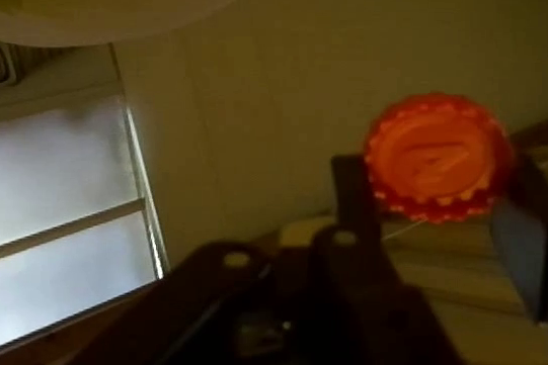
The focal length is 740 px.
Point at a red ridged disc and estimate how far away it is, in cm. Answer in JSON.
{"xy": [436, 156], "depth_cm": 14.5}
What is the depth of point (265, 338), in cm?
11.8
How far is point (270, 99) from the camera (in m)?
1.518
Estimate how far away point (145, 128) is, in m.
1.358
